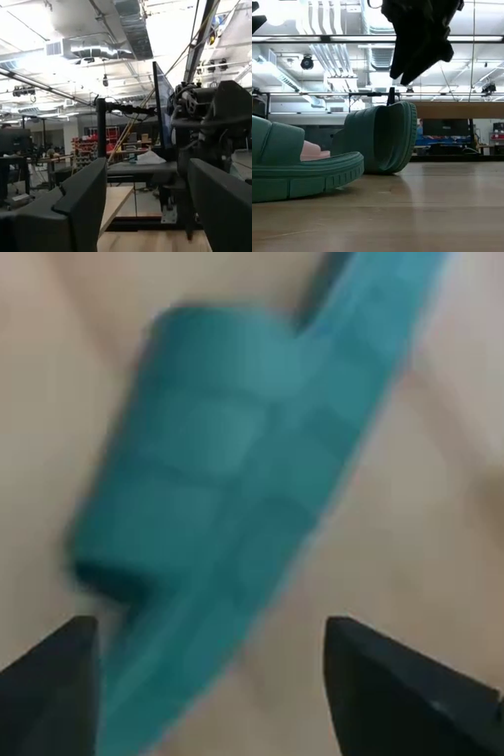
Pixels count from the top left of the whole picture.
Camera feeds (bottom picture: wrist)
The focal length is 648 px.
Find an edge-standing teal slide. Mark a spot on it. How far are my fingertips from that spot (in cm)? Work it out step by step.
Where the fingertips would meet: pixel (230, 641), depth ≈ 10.9 cm
Edge-standing teal slide: pixel (230, 478), depth ≈ 15.7 cm
Forward = object depth - fingertip depth = 15.7 - 10.9 = 4.8 cm
Right of the fingertips ≈ 0.5 cm
Down from the fingertips ≈ -3.2 cm
Straight-line distance = √(forward² + right² + down²) = √(4.8² + 0.5² + (-3.2)²) = 5.8 cm
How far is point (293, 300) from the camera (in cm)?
27.9
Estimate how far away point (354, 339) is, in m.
0.177
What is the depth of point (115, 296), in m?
0.277
